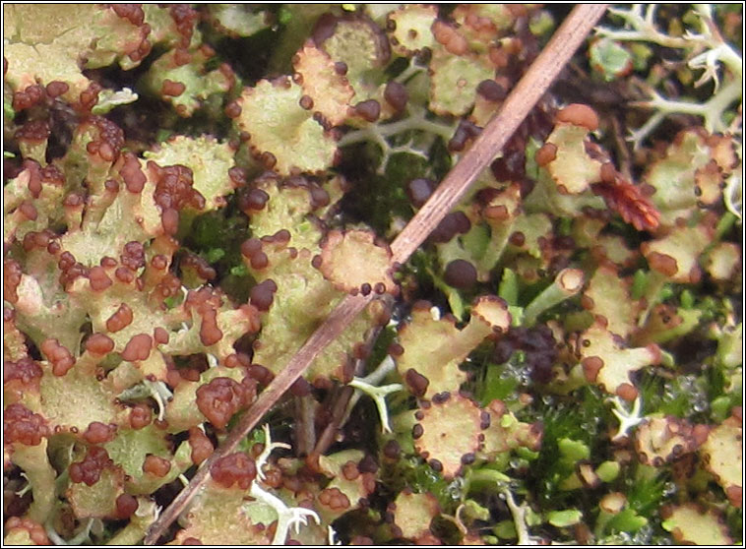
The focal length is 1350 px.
Query: Quick one: depth of the white fruticose lichen branch @ <397, 129>? In cm, please. Digits only.
Result: 8.3
